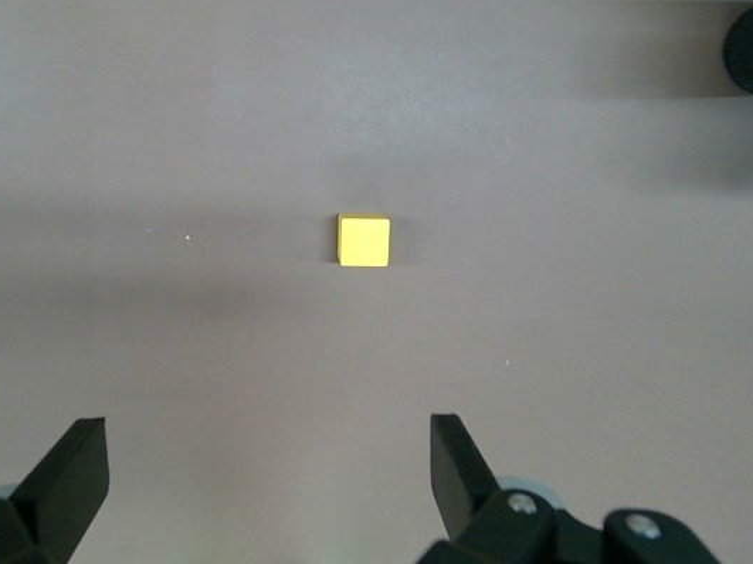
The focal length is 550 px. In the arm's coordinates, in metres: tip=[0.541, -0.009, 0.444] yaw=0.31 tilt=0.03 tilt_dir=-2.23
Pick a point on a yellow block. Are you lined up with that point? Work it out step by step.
Yellow block: pixel (363, 234)
Spot straight below the gripper: (302, 226)
Error right in the image ≈ 0.064 m
Error up in the image ≈ -0.004 m
Image right, in the arm's axes = (cos(yaw), sin(yaw)) = (cos(0.31), sin(0.31)) = (0.952, 0.305)
Image up, in the arm's axes = (-sin(yaw), cos(yaw)) = (-0.305, 0.952)
Move = error right * image right + error up * image up = 0.064 * (0.952, 0.305) + (-0.004) * (-0.305, 0.952) = (0.062, 0.016) m
Goal = tip + move = (0.541, -0.009) + (0.062, 0.016) = (0.603, 0.007) m
Distance to move = sqrt(0.062^2 + 0.016^2) = 0.064 m
Lined up (within 0.02 m)? 0.064 >= 0.02, so no
